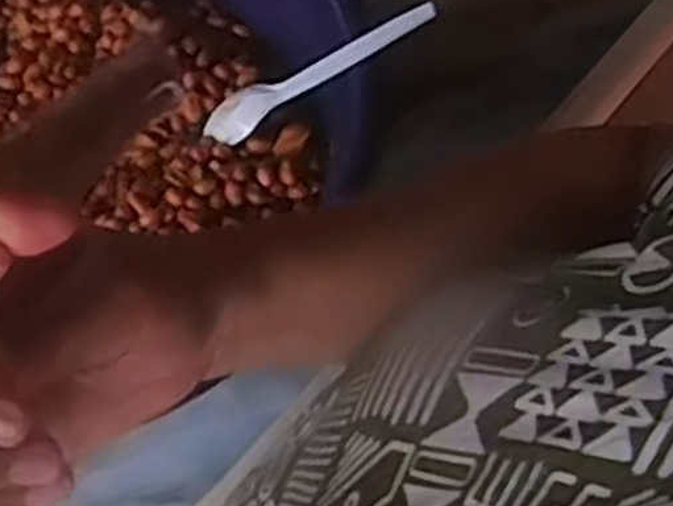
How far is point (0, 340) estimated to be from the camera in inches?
9.71

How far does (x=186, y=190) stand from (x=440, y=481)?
0.275 m

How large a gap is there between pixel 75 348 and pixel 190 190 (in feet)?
0.848

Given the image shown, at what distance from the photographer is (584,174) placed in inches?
15.82

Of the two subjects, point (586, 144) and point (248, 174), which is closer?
point (586, 144)

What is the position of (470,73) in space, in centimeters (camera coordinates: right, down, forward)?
(8.4, -11.3, 64.9)

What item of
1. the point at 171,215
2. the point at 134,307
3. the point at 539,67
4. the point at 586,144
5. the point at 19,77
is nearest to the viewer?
the point at 134,307

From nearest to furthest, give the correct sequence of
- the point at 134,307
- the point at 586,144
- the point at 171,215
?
1. the point at 134,307
2. the point at 586,144
3. the point at 171,215

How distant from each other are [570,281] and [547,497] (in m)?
0.076

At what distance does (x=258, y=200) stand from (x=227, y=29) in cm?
13.0

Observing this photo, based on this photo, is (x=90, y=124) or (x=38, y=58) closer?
(x=90, y=124)

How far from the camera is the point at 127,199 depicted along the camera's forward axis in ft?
1.686

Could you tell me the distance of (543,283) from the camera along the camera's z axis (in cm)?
31.2

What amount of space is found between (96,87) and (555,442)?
0.485 feet

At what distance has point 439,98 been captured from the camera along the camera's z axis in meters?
0.634

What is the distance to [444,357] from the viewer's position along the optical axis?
309mm

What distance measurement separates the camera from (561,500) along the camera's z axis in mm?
246

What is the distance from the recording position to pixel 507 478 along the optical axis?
0.855 ft

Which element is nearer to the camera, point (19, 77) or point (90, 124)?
point (90, 124)

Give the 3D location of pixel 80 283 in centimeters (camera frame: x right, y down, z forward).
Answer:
(-6.7, 0.8, 26.9)

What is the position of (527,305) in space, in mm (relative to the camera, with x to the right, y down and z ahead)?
(56, 15, 305)

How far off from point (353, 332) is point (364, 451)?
0.070m

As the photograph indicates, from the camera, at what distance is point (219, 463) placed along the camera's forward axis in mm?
519
